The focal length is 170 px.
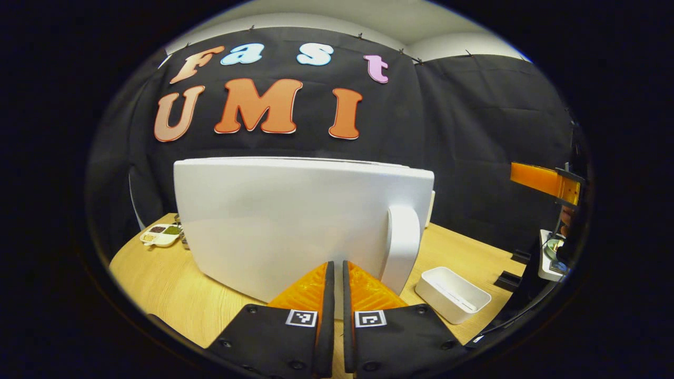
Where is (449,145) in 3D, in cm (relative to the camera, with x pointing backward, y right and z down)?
(-75.4, 63.3, -29.4)

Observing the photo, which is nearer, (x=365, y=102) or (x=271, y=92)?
(x=271, y=92)

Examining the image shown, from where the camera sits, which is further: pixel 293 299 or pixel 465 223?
pixel 465 223

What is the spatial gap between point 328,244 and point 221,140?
0.721 m

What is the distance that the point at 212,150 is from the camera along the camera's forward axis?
1.898 feet

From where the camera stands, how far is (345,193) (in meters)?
0.143

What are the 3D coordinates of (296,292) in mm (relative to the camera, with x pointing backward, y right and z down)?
(-92, -27, 77)

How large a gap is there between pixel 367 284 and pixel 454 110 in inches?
46.34

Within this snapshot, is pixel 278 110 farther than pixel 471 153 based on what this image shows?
No

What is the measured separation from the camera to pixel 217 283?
0.230 meters

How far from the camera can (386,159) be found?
0.766 metres

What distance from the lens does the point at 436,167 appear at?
2.478 feet

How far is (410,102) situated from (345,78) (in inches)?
15.94

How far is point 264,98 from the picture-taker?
590 millimetres

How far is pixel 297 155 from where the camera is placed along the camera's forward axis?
726 mm

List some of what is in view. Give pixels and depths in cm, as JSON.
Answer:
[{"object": "microwave door", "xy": [295, 221], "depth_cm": 15.5}]

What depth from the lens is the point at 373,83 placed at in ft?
2.365

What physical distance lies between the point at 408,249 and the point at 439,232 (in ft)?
1.767
